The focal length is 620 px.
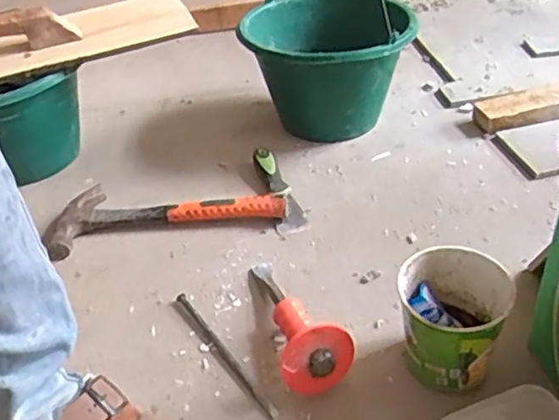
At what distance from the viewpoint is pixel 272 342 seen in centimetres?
69.8

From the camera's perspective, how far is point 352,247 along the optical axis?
817mm

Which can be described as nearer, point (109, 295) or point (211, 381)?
point (211, 381)

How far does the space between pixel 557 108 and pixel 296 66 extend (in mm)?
441

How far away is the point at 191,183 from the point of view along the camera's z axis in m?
0.948

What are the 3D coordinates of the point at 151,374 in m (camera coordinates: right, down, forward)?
(-0.138, 0.178, 0.686)

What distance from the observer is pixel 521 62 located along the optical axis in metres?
1.247

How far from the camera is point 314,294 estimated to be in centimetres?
75.0

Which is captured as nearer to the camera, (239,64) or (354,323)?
(354,323)

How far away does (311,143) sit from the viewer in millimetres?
1022

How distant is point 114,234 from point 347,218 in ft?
1.054

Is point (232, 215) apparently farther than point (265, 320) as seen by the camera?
Yes

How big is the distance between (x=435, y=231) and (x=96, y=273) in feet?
1.481

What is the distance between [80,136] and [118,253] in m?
0.312

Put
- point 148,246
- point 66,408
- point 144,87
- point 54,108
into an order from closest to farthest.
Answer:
point 66,408
point 148,246
point 54,108
point 144,87

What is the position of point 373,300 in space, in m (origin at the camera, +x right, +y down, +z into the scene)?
(0.112, 0.107, 0.742)

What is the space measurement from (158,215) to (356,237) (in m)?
0.275

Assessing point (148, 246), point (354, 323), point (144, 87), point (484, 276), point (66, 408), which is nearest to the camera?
point (66, 408)

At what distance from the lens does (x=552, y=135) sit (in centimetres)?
93.3

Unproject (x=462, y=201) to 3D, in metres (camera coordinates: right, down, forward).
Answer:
(0.264, -0.012, 0.887)

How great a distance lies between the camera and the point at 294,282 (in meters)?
0.769

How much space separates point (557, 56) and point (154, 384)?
93.7 centimetres

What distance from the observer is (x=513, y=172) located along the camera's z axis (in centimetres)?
93.7
